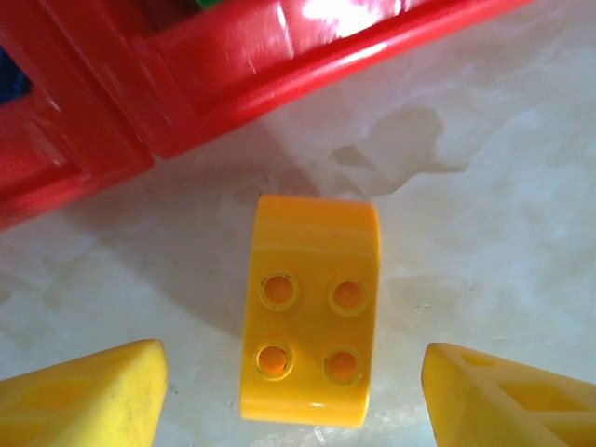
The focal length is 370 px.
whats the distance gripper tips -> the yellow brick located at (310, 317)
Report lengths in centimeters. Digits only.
1.6
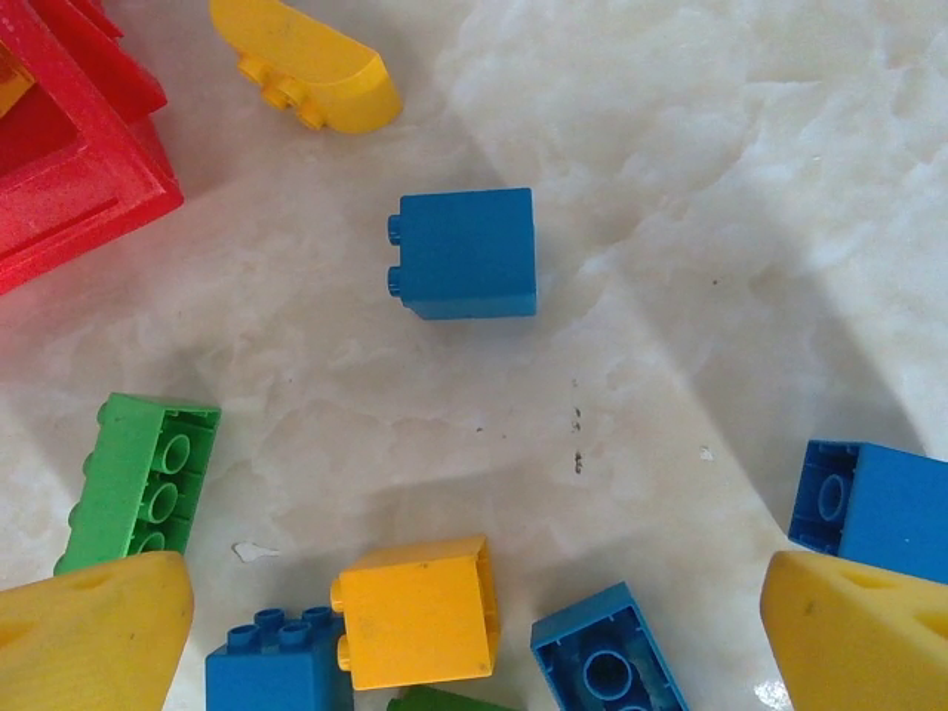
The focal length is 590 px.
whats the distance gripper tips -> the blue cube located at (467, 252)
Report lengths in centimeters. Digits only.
9.9
